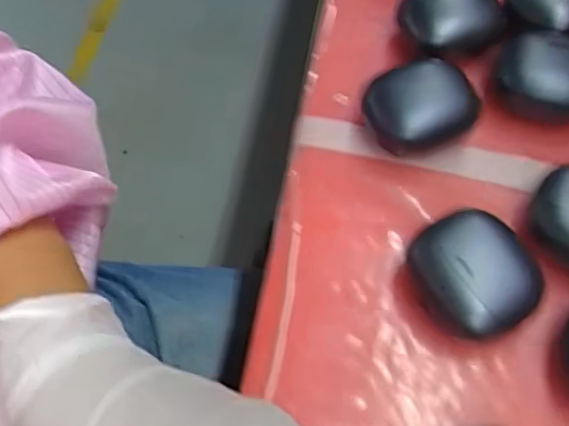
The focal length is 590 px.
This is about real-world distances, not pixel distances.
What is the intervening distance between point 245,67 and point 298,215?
1508 millimetres

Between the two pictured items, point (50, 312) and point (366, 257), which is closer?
point (50, 312)

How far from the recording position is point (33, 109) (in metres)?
0.235

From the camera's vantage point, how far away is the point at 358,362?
0.259 meters

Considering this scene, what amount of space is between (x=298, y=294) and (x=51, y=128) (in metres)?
0.130

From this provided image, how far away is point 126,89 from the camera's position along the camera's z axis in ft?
6.343

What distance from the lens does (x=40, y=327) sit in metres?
0.180

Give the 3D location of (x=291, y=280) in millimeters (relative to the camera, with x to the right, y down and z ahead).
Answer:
(3, 32, 281)

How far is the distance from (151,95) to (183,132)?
19.8cm

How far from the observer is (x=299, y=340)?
0.265 m

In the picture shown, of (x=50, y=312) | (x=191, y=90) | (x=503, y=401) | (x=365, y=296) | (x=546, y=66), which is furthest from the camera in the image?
(x=191, y=90)

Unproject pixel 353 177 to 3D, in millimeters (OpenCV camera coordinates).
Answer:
(35, -18, 303)

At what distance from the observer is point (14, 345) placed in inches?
6.85

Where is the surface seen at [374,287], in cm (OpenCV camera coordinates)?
(4.2, 3.4, 27.4)

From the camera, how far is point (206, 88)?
1772 millimetres

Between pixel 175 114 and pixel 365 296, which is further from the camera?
pixel 175 114

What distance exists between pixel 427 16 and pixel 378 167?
0.087 metres

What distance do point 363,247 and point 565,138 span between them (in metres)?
0.129

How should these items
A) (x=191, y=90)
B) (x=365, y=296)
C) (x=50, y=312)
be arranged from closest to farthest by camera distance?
1. (x=50, y=312)
2. (x=365, y=296)
3. (x=191, y=90)

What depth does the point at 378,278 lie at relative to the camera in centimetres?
27.5

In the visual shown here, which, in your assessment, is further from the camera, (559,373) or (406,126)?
(406,126)

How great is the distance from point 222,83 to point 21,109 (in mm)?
1590

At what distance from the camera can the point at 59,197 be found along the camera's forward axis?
0.231 m
